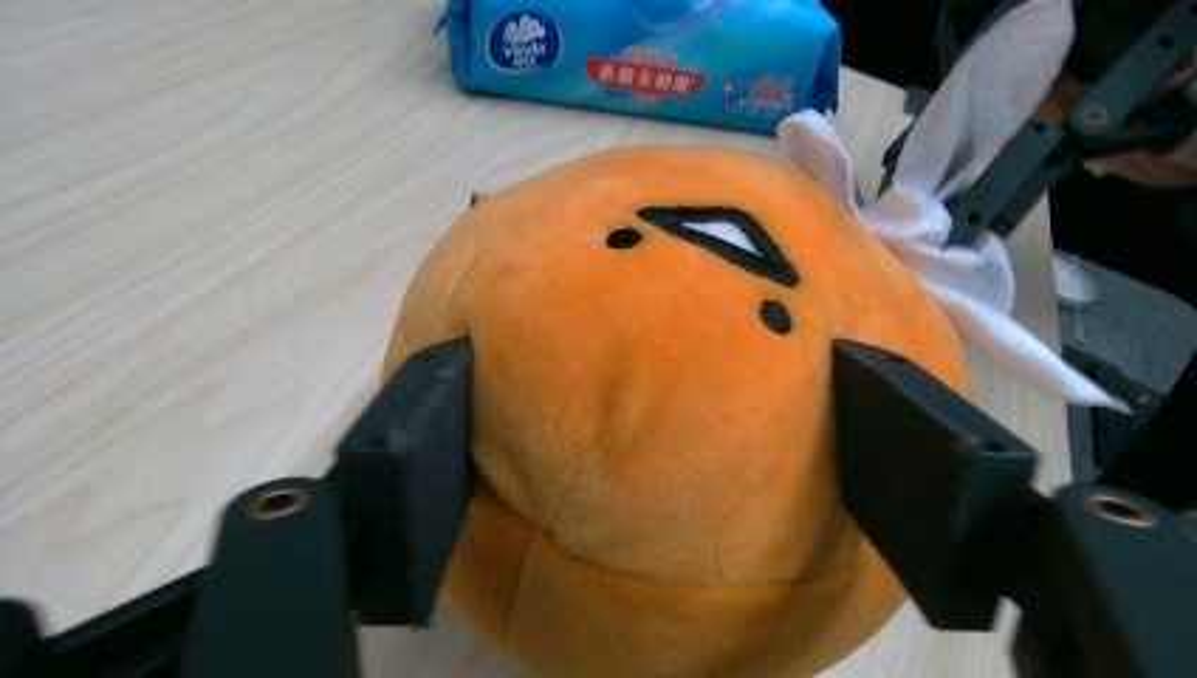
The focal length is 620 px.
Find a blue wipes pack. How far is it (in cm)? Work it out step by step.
Location: (642, 49)
Endpoints: (453, 67), (839, 67)
Size in pixels = 839 - 453 = 386 px
True size ≈ 19.9 cm
Depth = focal length * true size / size in pixels = 620 * 19.9 / 386 = 32.0 cm
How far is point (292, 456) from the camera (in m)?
0.171
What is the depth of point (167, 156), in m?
0.244
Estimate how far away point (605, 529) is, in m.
0.080
